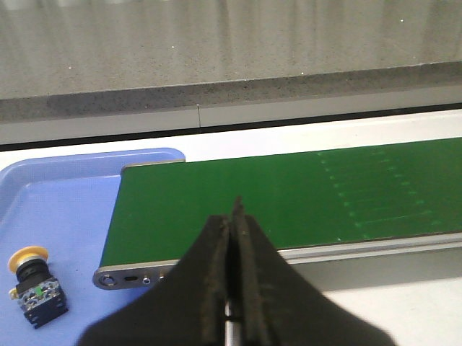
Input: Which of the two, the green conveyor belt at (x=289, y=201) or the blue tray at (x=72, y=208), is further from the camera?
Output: That would be the blue tray.
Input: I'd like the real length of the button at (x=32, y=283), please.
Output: Roughly 8.2 centimetres.
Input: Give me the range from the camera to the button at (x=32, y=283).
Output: About 34.9 centimetres.
